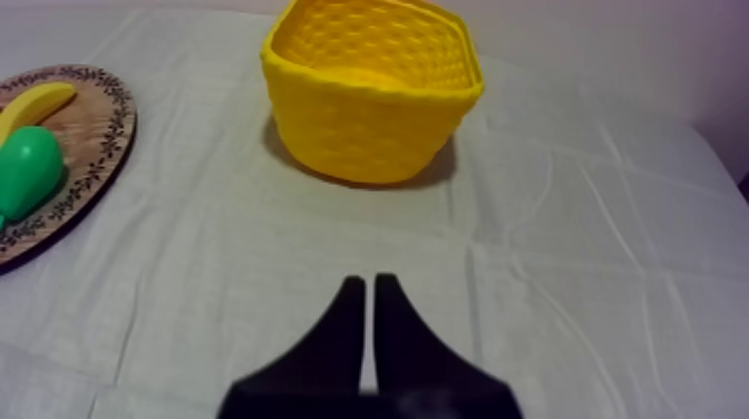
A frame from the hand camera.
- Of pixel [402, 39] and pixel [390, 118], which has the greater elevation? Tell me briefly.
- It's pixel [390, 118].
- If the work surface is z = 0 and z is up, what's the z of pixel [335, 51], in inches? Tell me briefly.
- Its height is 1.1 inches.
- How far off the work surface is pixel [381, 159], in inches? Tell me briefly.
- Its height is 1.4 inches.
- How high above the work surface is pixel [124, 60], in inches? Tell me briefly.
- Its height is 0.0 inches.
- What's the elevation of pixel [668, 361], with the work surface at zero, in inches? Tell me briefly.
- Its height is 0.0 inches.
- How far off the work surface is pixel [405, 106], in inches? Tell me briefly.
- It's 3.7 inches up.
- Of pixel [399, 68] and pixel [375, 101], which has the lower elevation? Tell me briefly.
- It's pixel [399, 68].
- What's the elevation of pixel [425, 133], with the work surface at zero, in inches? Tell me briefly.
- Its height is 2.7 inches.
